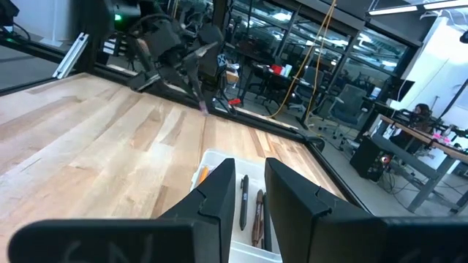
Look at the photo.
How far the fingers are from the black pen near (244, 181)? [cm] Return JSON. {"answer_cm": 35.0}
